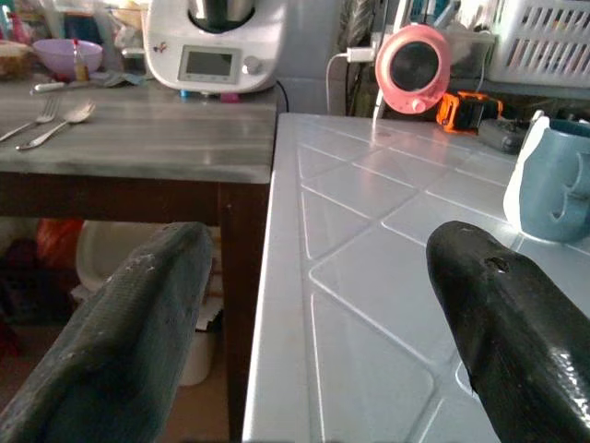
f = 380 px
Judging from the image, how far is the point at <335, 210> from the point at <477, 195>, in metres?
approx 0.176 m

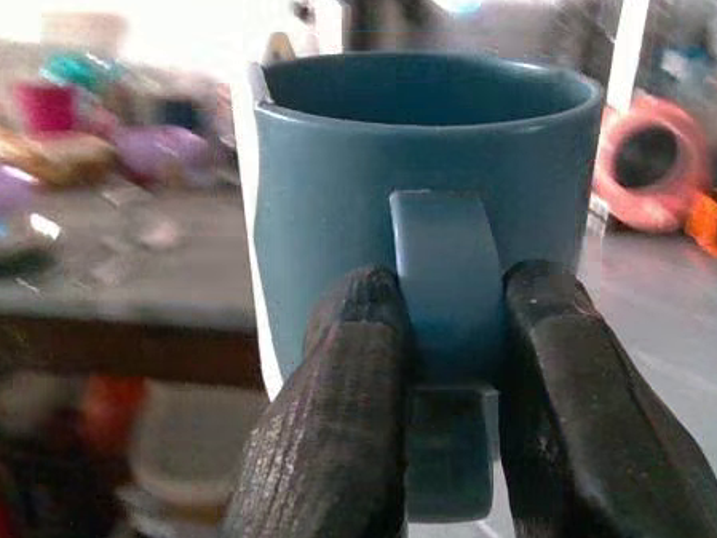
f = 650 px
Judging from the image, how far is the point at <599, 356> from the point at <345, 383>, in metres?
approx 0.027 m

